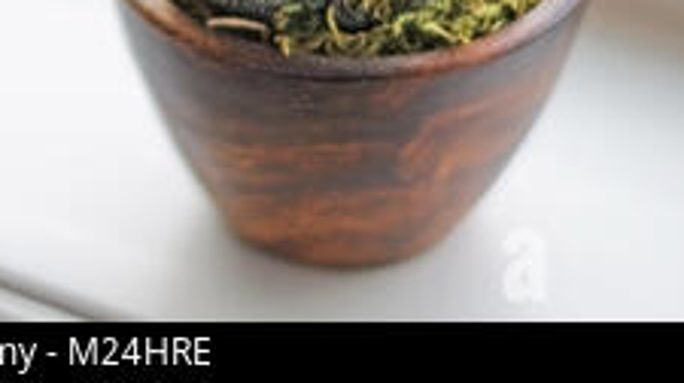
[INFO] line length the glossy pot rim at (345, 65) to the wooden-look planter at (348, 123): 1.2 cm
[INFO] camera range to the glossy pot rim at (345, 65): 52.6 cm
[INFO] range the spot at (676, 104) to the spot at (47, 199): 13.3 cm
[INFO] 3D distance between the spot at (266, 153) and the spot at (451, 174): 3.6 cm
[INFO] the wooden-look planter at (348, 123) depth (from camera): 53.2 cm
[INFO] the spot at (266, 153) distance from viewpoint: 54.3 cm
[INFO] the spot at (676, 104) camera depth: 61.4 cm
